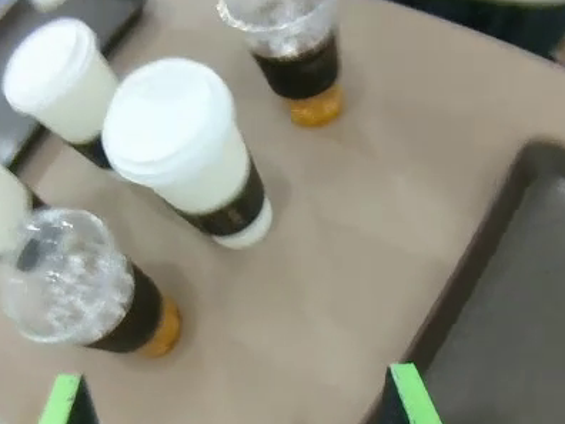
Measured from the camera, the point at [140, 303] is 0.354 metres away.
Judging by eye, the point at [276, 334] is 0.411 metres from the camera.
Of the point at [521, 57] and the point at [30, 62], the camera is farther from the point at [521, 57].
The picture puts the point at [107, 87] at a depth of 0.415 metres.
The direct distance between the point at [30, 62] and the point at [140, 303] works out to 0.219 metres.
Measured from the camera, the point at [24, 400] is 0.440 metres away.
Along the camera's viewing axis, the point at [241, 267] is 0.444 metres out.
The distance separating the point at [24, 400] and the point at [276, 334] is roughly 0.262 metres.
